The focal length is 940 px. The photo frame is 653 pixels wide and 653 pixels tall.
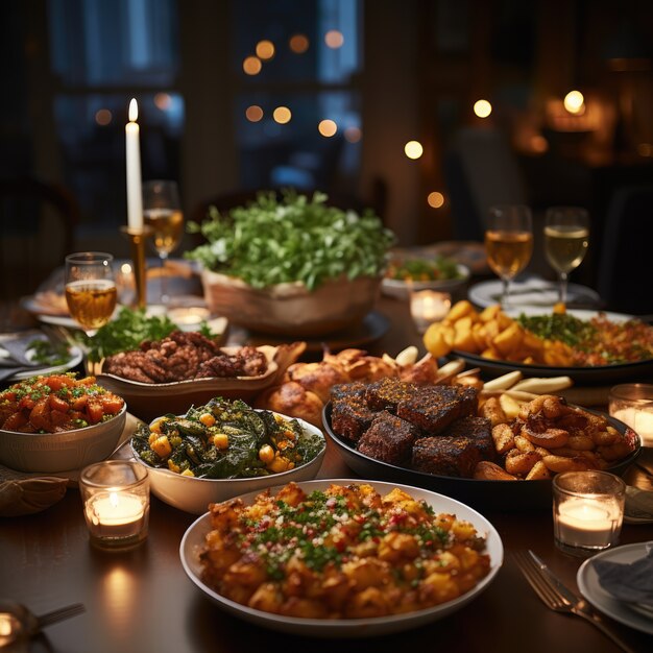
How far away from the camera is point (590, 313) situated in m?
2.48

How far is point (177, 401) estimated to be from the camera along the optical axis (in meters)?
1.76

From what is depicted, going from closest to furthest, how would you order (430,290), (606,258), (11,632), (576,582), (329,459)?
(11,632) < (576,582) < (329,459) < (430,290) < (606,258)

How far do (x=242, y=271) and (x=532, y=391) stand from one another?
81 cm

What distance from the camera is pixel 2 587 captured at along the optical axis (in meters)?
1.23

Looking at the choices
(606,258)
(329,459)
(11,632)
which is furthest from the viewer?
(606,258)

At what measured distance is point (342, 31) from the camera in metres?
7.31

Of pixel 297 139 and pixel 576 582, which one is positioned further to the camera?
pixel 297 139

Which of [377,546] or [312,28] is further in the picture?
[312,28]

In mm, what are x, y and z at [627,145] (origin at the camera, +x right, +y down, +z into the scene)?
(2273, -1367, 7078)

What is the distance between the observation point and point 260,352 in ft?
6.30

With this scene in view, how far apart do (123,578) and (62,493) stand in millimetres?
237

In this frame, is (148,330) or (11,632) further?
(148,330)

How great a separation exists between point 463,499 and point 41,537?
2.05 feet

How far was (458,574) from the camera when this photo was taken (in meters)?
1.13

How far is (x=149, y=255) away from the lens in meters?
4.66

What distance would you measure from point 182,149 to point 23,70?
51.5 inches

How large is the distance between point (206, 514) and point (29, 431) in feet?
1.30

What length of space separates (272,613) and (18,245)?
683cm

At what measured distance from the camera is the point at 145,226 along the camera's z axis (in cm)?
250

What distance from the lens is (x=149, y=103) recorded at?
7.29 meters

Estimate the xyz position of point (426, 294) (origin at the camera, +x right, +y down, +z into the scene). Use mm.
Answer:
(260, -83, 2441)

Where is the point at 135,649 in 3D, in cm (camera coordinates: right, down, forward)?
(-22, 37, 108)
